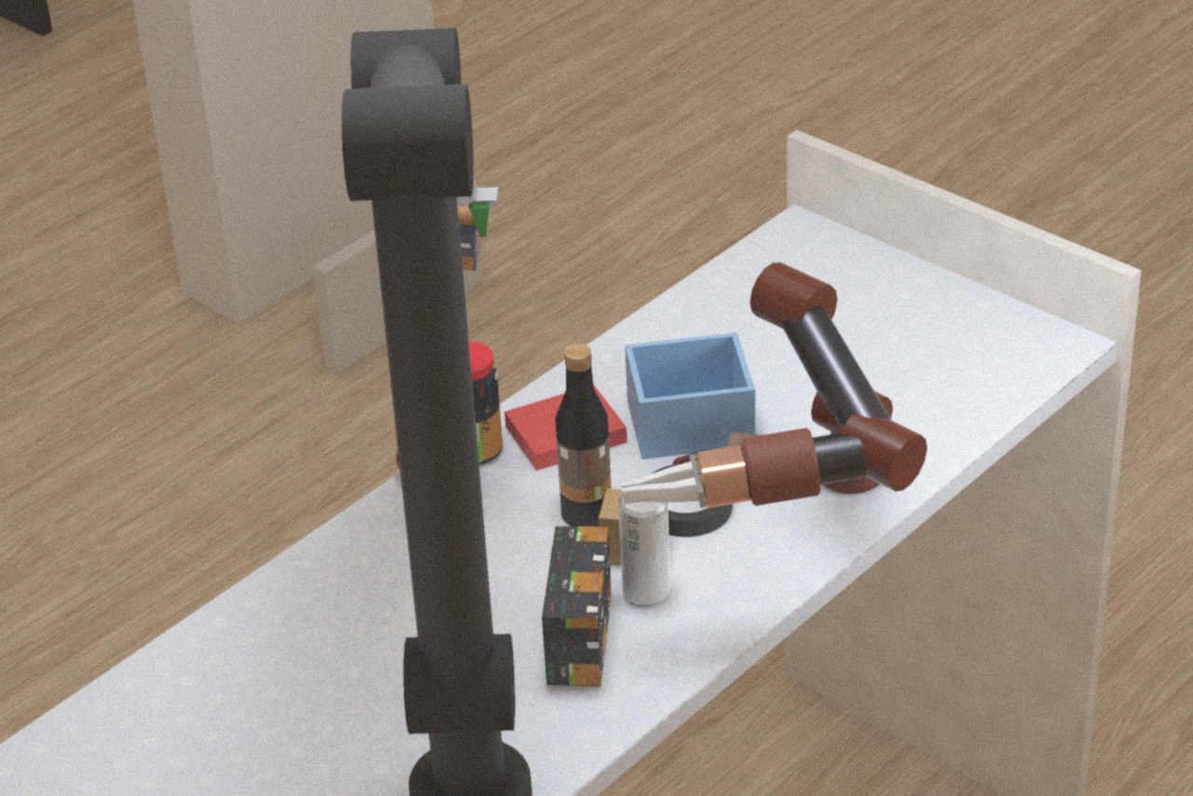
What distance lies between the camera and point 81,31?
575.6 centimetres

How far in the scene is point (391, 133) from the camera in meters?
2.088

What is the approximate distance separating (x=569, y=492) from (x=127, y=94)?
2.914m

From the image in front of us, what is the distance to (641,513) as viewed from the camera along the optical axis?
8.933 feet

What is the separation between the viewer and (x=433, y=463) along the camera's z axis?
228.1 cm

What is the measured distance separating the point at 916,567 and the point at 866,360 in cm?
57.6

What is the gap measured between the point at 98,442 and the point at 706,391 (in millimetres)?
1860

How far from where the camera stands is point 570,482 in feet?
9.435

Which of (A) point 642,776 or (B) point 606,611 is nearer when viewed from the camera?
(B) point 606,611

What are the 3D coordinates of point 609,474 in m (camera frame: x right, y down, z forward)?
(0.014, 0.088, 2.889)

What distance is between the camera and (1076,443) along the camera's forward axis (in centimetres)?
329.3

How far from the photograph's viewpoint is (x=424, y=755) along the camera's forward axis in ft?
8.473

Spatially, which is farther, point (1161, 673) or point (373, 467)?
point (373, 467)

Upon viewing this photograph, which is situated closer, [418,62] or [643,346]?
[418,62]

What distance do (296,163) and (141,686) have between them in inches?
84.79

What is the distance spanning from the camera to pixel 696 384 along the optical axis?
309.6cm

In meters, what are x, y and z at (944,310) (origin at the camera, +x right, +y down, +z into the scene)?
(0.444, -0.111, 3.229)

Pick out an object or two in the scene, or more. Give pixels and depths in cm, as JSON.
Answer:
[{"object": "box", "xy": [577, 606], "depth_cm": 265.9}, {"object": "can", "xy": [644, 551], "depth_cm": 275.1}]
